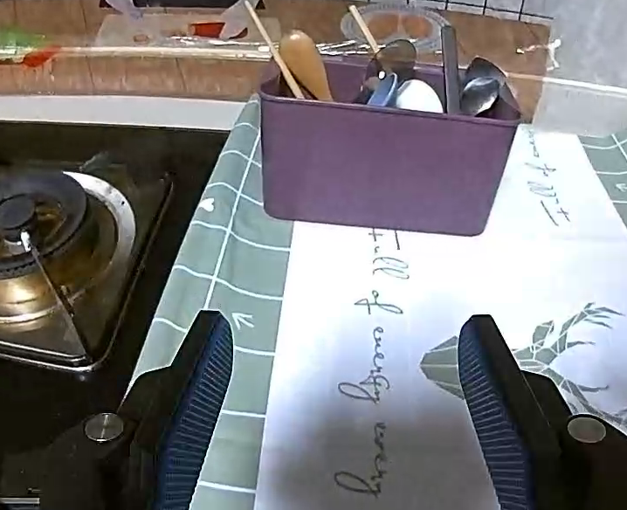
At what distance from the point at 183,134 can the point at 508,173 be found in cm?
31.5

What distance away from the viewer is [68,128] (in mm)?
499

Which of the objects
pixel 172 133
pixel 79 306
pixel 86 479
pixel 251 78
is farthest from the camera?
pixel 251 78

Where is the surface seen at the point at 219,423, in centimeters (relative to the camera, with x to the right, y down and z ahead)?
(-5.3, 9.6, 29.0)

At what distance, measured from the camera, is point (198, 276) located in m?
0.35

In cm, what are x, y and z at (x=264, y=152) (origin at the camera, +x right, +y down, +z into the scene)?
(-3.6, -7.4, 38.5)

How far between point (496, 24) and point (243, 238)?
343 millimetres

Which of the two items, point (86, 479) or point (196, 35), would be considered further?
point (196, 35)

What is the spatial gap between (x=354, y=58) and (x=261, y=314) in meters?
0.22

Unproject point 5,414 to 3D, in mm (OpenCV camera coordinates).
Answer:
(-182, 100, 273)

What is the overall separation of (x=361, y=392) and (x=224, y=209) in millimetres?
176

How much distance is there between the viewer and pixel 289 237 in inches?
16.04

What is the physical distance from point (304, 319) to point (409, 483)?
0.13 metres

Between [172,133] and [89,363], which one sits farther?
[172,133]

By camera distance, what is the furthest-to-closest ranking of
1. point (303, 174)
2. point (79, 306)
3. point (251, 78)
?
point (251, 78), point (303, 174), point (79, 306)

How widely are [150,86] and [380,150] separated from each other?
314 mm

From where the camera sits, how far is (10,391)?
28.4 centimetres

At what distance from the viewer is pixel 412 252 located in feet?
1.31

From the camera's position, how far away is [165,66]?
540 millimetres

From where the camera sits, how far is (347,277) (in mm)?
382

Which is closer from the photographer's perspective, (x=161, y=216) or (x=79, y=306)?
(x=79, y=306)

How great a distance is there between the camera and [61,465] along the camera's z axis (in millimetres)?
74

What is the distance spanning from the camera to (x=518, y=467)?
0.08 meters
